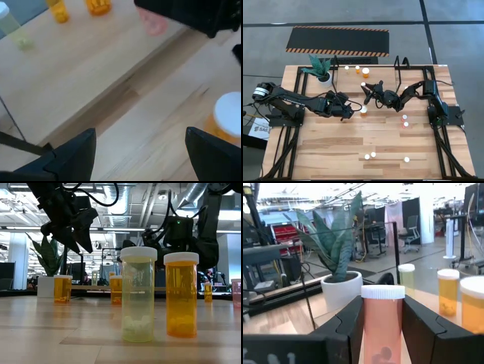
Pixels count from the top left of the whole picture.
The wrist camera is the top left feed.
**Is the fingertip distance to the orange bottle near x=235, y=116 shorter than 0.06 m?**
no

